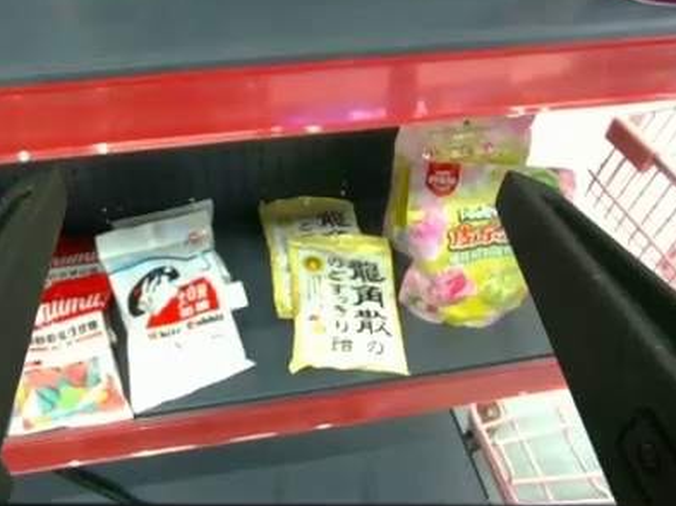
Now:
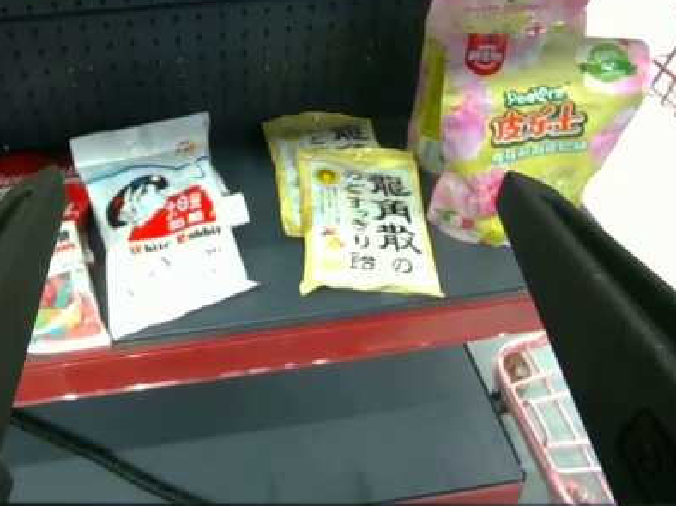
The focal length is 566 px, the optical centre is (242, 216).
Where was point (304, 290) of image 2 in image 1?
[293, 369]
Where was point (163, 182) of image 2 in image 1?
[175, 273]
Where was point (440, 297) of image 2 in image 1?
[406, 375]
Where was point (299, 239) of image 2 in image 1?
[290, 321]
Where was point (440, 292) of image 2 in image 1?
[406, 371]
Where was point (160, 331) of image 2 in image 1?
[174, 405]
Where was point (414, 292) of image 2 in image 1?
[385, 371]
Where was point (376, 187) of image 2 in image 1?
[355, 274]
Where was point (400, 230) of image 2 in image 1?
[374, 315]
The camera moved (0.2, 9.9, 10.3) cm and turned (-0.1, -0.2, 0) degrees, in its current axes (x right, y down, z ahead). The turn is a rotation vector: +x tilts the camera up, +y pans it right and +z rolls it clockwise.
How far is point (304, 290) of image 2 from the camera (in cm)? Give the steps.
In image 1: (293, 369)
Lens distortion: small
Without the rotation = (293, 369) rotated by (0.1, 0.2, 0) degrees = (295, 368)
Parallax in y = 368 − 290 = 78 px
Pixels from centre = 368 − 216 = 152 px
Depth = (focal length × move down − pixels from centre × move ahead) / parallax = (566 × 9.9 − 152 × 10.3) / 78 = (5603.4 − 1565.6) / 78 = 4037.8 / 78 = 51.8 cm
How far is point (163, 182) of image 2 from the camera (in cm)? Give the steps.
In image 1: (175, 273)
Lens distortion: small
Without the rotation = (175, 273) rotated by (0.1, 0.2, 0) degrees = (177, 272)
Parallax in y = 272 − 182 = 90 px
Pixels from centre = 272 − 216 = 56 px
Depth = (focal length × move down − pixels from centre × move ahead) / parallax = (566 × 9.9 − 56 × 10.3) / 90 = (5603.4 − 576.8) / 90 = 5026.6 / 90 = 55.9 cm
